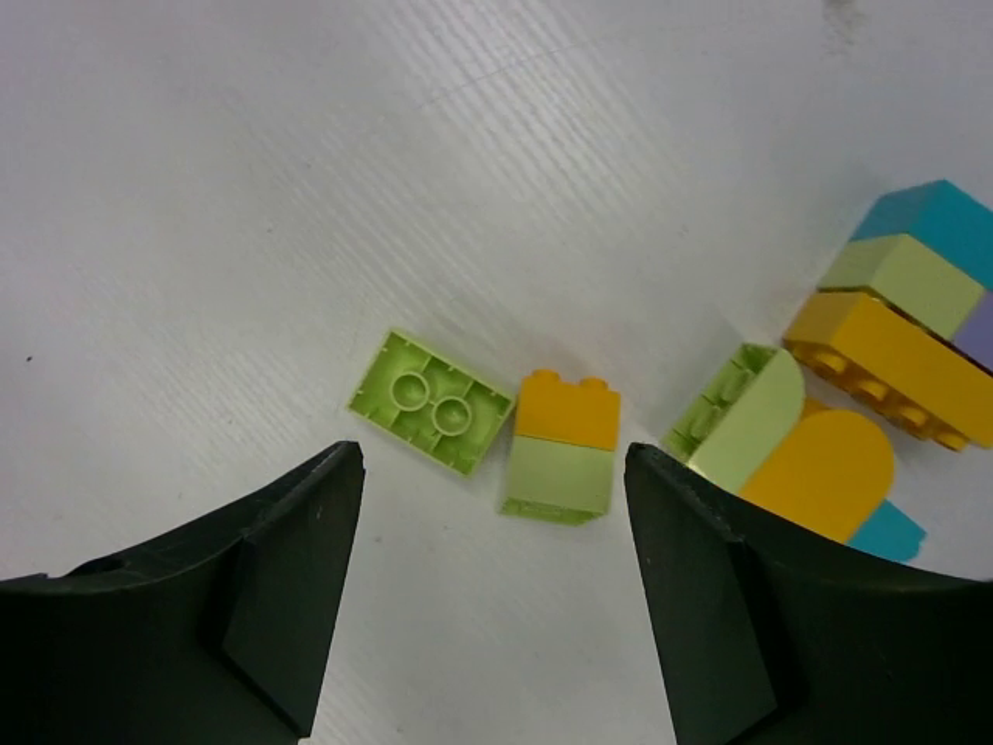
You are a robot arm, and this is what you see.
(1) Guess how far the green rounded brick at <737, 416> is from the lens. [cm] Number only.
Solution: 18.8
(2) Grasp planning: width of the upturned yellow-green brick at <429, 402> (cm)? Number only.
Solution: 2.9
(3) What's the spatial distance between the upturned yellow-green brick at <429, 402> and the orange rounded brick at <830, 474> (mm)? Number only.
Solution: 128
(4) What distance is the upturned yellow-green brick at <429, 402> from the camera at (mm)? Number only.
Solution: 198
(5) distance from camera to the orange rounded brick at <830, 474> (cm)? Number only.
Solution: 18.9
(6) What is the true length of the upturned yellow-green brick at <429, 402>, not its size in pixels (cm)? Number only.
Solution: 4.6
